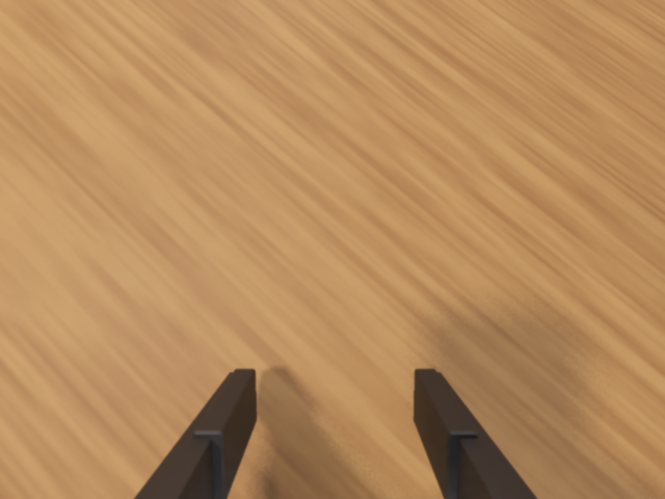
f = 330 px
Q1. I want to know how far pixel x=664, y=72 is from pixel x=557, y=11. (Unit: cm)
A1. 6.5

Q2. I want to know how far pixel x=468, y=366 is from pixel x=51, y=399. (Unit: cm)
A2. 15.3

Q3. I want to know how far pixel x=501, y=377 is from pixel x=609, y=201. (Unit: cm)
A3. 9.9

